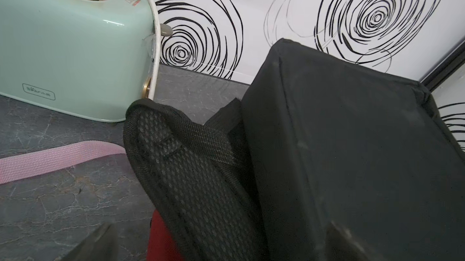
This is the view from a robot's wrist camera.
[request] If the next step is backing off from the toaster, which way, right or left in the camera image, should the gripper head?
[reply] Right.
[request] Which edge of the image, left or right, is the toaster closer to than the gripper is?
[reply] Left.
